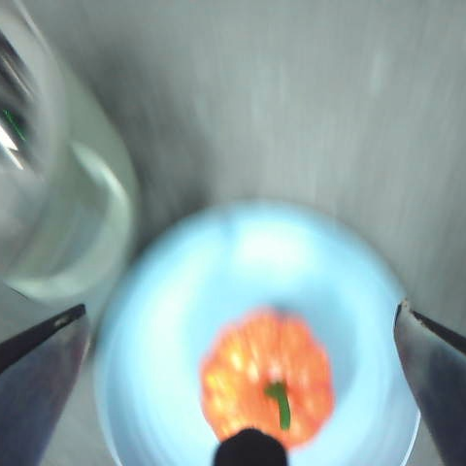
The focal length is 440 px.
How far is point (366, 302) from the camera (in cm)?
29.3
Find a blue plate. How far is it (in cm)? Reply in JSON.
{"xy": [232, 259], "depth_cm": 31.2}
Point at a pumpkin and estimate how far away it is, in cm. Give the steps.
Location: (265, 369)
Endpoints: (201, 378), (331, 378)
Size in the image = 331 − 201 = 130 px
Real size ≈ 7.1 cm
Depth = focal length × real size / size in the image = 440 × 7.1 / 130 = 24.0 cm
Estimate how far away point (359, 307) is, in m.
0.295
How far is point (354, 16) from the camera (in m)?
0.379
